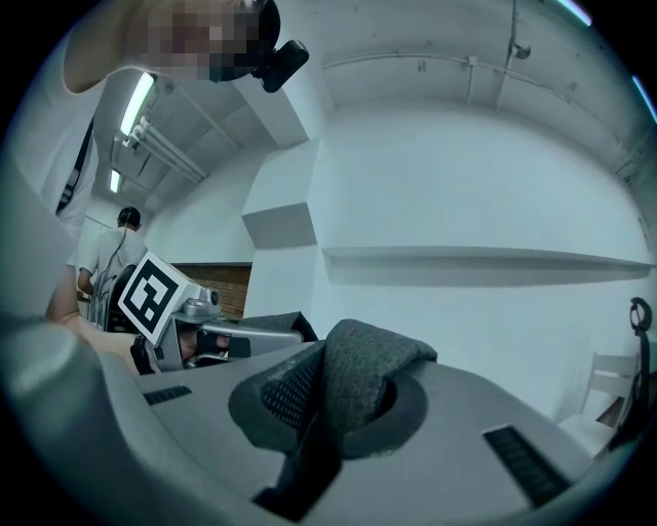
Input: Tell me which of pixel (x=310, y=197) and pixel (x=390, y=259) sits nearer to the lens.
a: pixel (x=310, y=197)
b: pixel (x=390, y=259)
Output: a
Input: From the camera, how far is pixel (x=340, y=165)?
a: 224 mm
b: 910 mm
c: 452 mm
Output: b
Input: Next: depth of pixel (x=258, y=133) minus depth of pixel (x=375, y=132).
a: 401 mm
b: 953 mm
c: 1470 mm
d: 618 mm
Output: d
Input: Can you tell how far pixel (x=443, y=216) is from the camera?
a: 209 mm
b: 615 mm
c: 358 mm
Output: b
